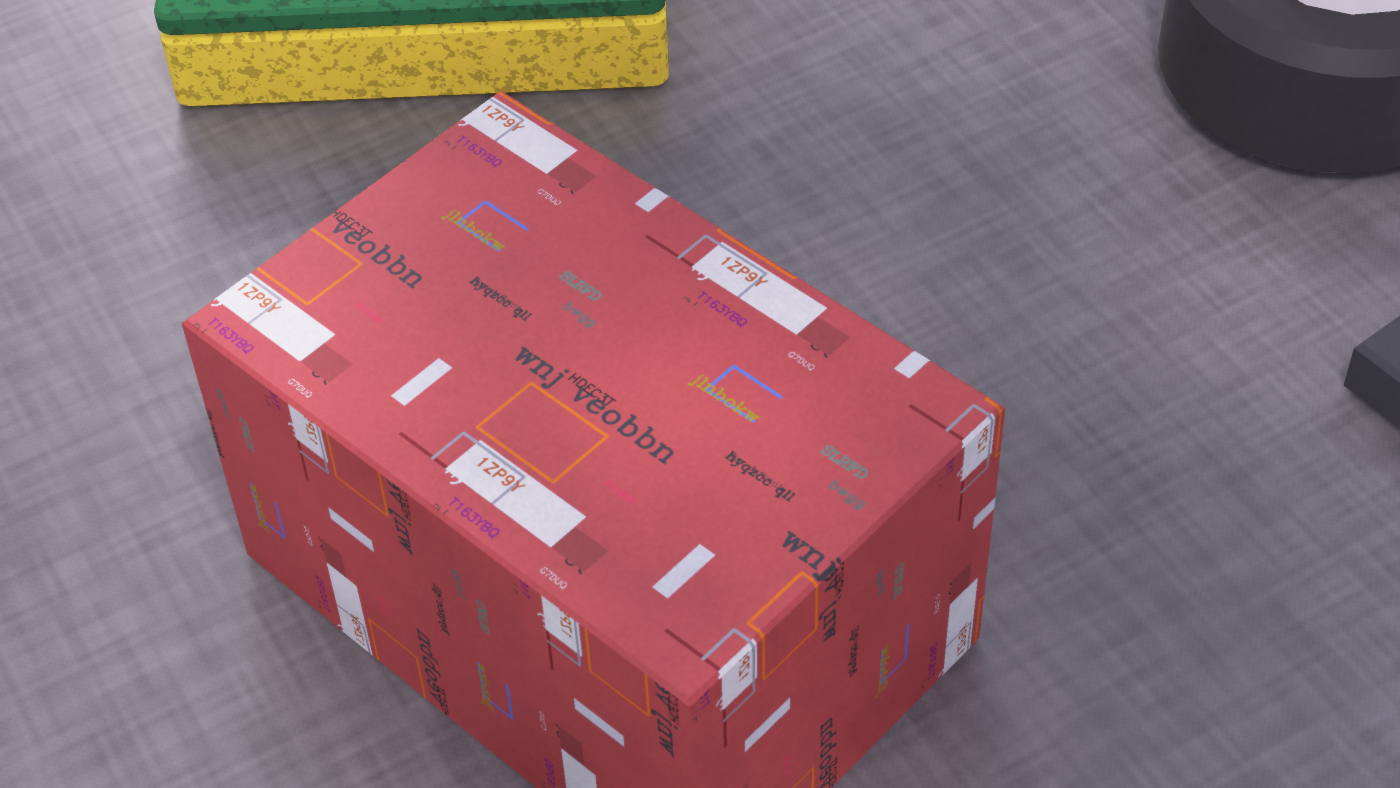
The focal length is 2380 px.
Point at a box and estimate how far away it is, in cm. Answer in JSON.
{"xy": [600, 470], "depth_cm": 37.6}
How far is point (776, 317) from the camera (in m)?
0.396
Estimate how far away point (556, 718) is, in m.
0.388
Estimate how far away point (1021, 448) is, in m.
0.463
